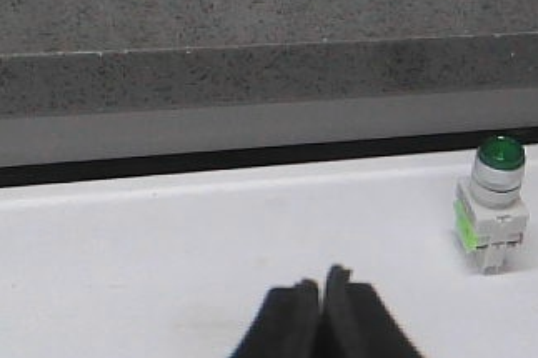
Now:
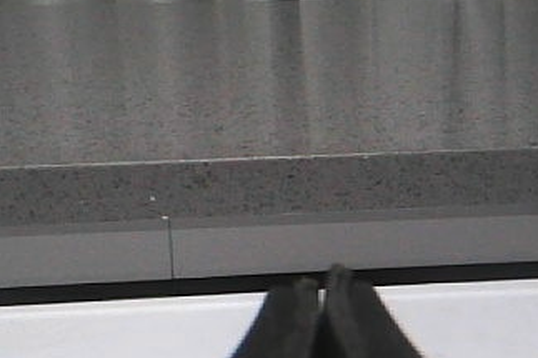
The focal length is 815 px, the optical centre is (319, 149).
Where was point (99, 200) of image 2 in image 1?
out of view
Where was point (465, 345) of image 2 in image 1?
[289, 247]
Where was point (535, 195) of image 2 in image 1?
[368, 85]
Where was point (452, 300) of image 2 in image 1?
[280, 189]
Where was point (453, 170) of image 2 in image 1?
[283, 63]
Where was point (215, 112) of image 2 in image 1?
out of view
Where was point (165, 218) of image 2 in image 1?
out of view
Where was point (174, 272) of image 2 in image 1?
out of view
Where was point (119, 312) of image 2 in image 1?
out of view
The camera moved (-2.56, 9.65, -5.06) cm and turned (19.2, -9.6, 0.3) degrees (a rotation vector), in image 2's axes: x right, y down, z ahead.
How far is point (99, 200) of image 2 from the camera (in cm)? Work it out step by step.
Same point in image 1: out of view, so can't triangulate
Depth by eye ≈ 51.3 cm
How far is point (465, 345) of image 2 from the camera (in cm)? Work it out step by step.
Same point in image 1: (289, 247)
Lens distortion: small
Corrected for the turn = (289, 247) rotated by (-19.2, 9.6, -0.3) degrees = (433, 550)
Parallax in y = 550 - 345 = 205 px
Pixels from centre = 550 - 149 = 401 px
Depth = (focal length * move down - pixels from centre * move ahead) / parallax = (815 * 9.65 - 401 * (-5.06)) / 205 = (7864.75 - (-2029.06)) / 205 = 9893.81 / 205 = 48.3 cm
